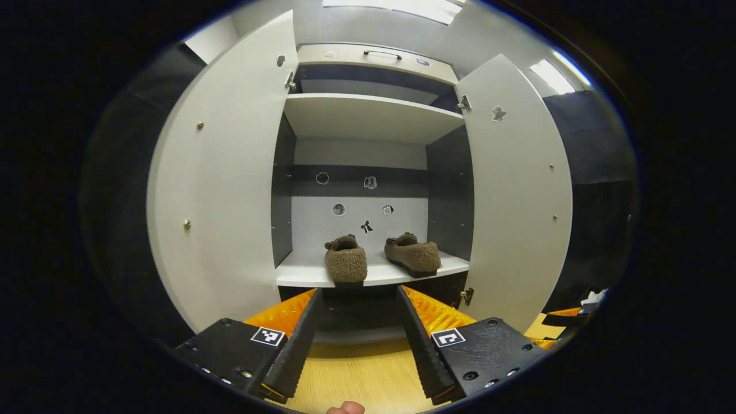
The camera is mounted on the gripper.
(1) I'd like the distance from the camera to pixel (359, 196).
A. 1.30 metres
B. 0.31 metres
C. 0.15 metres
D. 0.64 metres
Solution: D
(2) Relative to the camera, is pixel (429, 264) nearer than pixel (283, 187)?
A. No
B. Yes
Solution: B
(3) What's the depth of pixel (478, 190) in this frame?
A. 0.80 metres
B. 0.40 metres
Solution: B
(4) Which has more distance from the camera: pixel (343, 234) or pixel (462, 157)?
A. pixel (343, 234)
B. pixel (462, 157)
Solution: A
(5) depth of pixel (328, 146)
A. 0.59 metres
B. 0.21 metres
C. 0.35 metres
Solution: A
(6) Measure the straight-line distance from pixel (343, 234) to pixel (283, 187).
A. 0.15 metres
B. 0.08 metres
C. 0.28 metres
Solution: C
